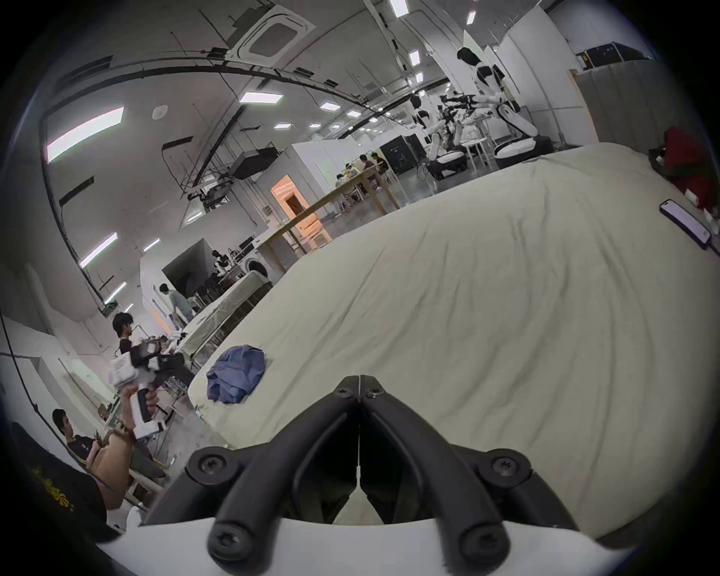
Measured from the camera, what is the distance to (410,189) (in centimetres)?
410.2

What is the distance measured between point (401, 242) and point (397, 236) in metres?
0.07

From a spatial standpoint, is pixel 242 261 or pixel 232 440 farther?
pixel 242 261

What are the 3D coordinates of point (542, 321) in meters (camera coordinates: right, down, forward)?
(0.227, 0.041, 0.199)

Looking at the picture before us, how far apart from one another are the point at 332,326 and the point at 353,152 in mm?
9474

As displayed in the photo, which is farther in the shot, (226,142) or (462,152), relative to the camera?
(226,142)

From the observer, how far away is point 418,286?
1.358ft

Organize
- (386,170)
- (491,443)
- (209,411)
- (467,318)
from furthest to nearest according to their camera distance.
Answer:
(386,170) → (209,411) → (467,318) → (491,443)

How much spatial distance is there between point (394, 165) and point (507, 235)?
321.85 inches

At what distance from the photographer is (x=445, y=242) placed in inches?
19.55

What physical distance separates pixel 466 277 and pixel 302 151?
306.53 inches

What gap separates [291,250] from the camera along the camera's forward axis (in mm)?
3050

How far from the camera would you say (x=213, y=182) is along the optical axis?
5.50 meters

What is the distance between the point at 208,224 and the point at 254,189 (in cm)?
227.9

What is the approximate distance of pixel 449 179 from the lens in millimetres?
3069

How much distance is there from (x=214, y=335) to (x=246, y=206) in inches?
290.26

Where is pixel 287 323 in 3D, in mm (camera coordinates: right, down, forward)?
(-232, 111, 648)

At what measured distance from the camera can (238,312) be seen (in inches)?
73.25

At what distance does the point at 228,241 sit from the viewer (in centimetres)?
661.5

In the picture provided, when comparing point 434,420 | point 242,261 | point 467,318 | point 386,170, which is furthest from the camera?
point 386,170

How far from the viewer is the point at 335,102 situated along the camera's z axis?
5.53 meters

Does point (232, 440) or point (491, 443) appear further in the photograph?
point (232, 440)

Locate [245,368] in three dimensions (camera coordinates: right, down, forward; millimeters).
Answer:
(-292, 205, 465)
